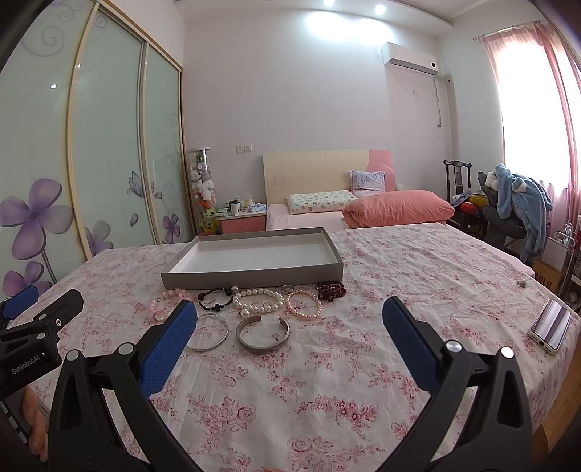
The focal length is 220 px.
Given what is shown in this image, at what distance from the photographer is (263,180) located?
7.837 feet

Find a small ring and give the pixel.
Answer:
(286, 288)

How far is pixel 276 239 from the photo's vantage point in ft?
1.803

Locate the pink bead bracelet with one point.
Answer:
[163,301]

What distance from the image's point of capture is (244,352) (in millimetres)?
231

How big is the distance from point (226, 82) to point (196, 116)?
1.697 ft

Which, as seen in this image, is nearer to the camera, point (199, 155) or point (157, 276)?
point (157, 276)

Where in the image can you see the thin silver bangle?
(212, 332)

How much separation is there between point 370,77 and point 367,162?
1113mm

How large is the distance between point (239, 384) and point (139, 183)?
1707 mm

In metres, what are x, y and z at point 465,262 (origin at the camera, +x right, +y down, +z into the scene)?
(0.367, 0.057, 0.361)

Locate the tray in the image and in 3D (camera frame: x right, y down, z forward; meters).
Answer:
[254,277], at (-0.059, 0.069, 0.357)

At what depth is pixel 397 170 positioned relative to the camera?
2.445 meters

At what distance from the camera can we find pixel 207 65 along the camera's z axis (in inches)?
74.86

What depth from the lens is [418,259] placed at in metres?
0.408

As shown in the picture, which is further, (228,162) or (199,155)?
(228,162)

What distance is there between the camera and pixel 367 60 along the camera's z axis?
1.993 m

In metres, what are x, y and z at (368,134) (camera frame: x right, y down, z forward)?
(0.899, -1.164, 2.297)

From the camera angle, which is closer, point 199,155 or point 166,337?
point 166,337

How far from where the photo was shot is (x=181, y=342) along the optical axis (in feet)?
0.279

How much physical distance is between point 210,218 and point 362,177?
5.457ft
